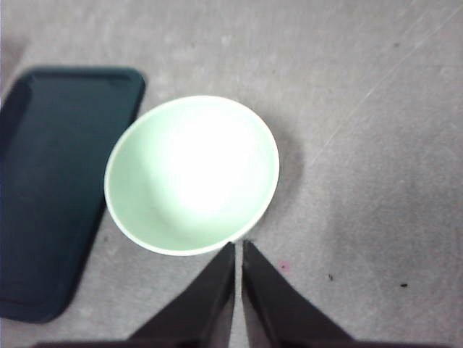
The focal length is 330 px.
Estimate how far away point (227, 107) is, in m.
0.280
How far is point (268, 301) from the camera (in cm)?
8.2
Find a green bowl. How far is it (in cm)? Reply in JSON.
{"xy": [192, 174], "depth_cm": 31.4}
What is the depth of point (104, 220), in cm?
30.1
